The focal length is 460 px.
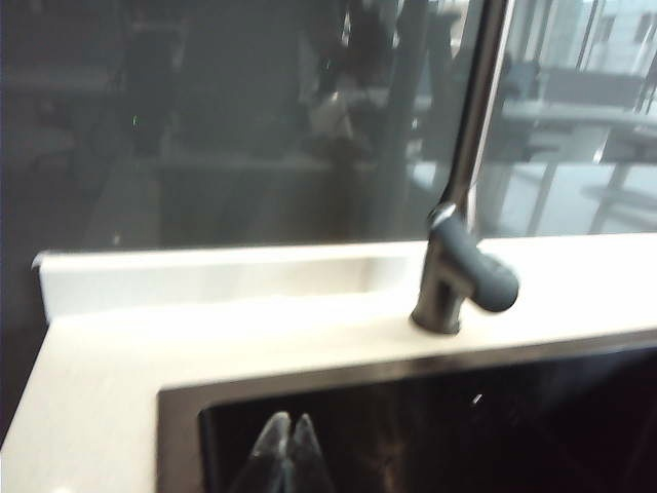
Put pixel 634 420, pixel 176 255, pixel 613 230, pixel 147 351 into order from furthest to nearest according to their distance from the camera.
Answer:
pixel 613 230
pixel 634 420
pixel 176 255
pixel 147 351

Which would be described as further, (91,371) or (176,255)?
(176,255)

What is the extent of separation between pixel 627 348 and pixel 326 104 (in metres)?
0.352

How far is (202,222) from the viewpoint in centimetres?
41.4

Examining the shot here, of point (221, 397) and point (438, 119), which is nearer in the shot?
point (221, 397)

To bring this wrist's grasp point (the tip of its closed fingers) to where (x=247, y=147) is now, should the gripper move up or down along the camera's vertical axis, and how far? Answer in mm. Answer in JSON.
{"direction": "up", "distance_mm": 124}

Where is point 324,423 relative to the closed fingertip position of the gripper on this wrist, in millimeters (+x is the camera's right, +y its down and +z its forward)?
(0, 91, 248)

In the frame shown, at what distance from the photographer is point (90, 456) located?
267mm

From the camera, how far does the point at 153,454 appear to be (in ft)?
0.893

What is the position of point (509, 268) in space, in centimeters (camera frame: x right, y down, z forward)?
(13.2, 1.6, 35.8)

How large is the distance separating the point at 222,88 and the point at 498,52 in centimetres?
21.4

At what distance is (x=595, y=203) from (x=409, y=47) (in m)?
0.309

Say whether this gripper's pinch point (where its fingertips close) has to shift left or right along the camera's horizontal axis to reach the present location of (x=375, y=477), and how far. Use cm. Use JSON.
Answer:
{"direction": "right", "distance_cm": 4.0}

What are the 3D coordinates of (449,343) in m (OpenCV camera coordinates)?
(0.099, 0.085, 0.415)

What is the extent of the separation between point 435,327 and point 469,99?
19.7cm

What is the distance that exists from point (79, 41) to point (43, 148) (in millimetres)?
84

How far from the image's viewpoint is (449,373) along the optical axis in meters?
0.368

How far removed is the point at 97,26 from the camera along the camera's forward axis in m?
0.334

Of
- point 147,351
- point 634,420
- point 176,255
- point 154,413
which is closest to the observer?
point 154,413

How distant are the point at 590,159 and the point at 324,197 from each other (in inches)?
12.35

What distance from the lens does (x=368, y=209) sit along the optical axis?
460mm

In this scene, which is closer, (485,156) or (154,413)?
(154,413)

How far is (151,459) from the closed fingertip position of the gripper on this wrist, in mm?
216

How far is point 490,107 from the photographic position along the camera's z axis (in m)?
0.361

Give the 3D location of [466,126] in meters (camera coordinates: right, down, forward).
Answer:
(0.102, -0.096, 0.370)

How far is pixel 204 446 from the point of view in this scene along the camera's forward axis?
288mm

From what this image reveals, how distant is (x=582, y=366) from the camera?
417 millimetres
